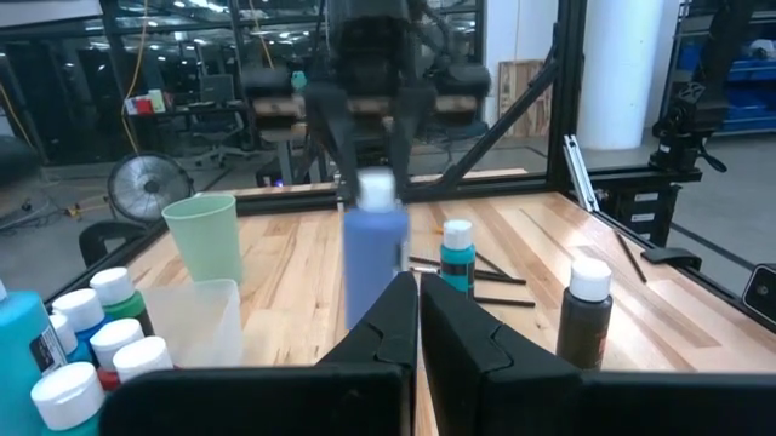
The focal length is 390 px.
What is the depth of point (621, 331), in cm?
36.9
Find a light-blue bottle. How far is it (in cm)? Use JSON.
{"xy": [458, 254], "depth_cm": 38.0}
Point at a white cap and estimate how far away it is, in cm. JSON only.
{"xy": [68, 394], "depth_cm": 19.9}
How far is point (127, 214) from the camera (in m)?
2.75
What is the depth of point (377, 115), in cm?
30.5
